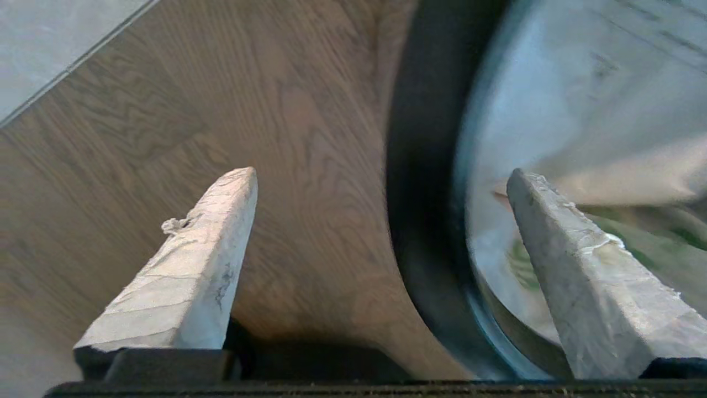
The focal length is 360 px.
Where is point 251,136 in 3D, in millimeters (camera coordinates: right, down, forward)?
(-132, -82, 454)

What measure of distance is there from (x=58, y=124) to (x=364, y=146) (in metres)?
0.407

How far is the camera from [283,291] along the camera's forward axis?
22.48 inches

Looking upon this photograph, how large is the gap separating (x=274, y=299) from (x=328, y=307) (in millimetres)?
89

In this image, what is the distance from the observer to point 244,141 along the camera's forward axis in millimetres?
457

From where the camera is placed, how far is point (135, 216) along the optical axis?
0.526 meters

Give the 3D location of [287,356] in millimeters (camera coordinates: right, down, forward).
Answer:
(-109, 252, 578)

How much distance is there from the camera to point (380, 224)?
503 millimetres

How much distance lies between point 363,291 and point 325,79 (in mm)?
323

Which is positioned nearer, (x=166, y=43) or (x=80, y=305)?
(x=166, y=43)

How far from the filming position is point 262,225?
0.512 metres

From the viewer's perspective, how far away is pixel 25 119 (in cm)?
47.1

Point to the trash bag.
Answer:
(552, 143)

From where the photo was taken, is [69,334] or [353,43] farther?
[69,334]

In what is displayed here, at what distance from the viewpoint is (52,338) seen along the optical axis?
2.194 feet

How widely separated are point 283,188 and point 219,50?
182 millimetres

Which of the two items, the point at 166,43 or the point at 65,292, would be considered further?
the point at 65,292

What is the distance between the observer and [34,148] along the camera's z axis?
1.604ft
